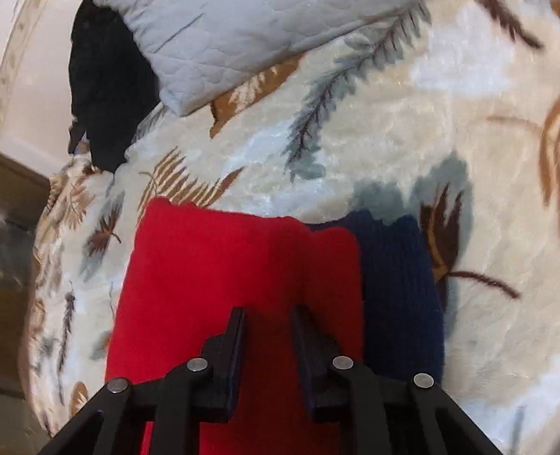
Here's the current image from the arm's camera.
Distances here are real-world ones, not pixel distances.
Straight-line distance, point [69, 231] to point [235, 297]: 21.8 inches.
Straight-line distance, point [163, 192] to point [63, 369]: 14.1 inches.
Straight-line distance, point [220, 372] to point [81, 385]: 13.5 inches.
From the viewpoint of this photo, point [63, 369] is 11.1 inches away.
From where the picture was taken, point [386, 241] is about 5.0 inches away.
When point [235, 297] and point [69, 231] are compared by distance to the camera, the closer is point [235, 297].
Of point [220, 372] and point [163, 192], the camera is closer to point [220, 372].
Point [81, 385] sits 9.4 inches from the camera.
